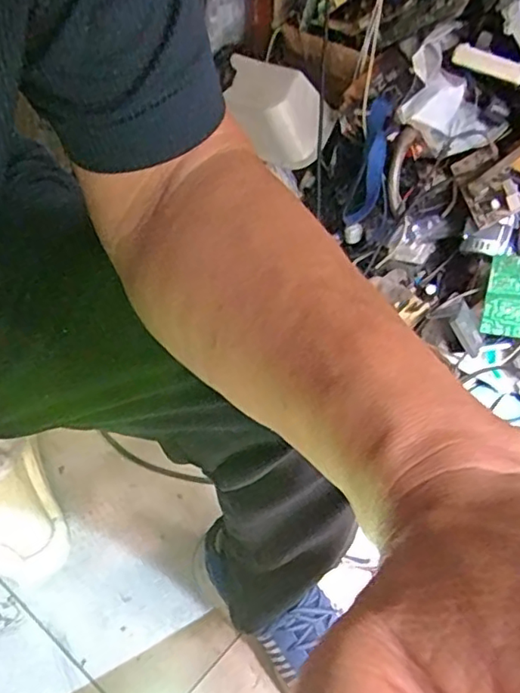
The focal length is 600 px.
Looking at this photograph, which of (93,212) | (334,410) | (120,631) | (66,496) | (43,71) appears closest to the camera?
(334,410)

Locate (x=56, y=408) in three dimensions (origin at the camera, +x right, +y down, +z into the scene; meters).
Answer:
(-0.137, 0.043, 0.403)

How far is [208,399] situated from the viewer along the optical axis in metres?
0.324

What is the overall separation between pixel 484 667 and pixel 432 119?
0.962 metres

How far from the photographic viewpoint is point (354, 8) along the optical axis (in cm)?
97.9

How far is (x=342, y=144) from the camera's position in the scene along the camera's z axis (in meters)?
1.001

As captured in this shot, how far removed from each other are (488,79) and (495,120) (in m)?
0.060

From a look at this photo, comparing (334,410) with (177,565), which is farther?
(177,565)

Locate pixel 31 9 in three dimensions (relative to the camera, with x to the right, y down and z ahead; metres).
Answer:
(-0.089, -0.130, 0.249)

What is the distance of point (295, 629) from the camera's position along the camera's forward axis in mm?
619

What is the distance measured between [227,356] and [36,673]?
2.013 feet

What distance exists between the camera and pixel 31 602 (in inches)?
28.28

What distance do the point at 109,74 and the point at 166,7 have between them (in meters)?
0.036

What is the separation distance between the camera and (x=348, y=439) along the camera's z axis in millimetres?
175

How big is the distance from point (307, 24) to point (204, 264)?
0.890 meters

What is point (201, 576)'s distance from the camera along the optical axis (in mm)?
734

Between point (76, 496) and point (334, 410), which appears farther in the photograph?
point (76, 496)

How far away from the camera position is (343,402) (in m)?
0.182

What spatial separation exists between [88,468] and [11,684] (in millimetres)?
291

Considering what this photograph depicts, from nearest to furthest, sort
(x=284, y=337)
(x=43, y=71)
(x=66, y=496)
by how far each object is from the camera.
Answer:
(x=284, y=337)
(x=43, y=71)
(x=66, y=496)

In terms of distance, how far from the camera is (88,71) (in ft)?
0.871

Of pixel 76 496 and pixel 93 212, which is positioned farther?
pixel 76 496

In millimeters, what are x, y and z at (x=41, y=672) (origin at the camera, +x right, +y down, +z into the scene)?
(-254, 380, 664)
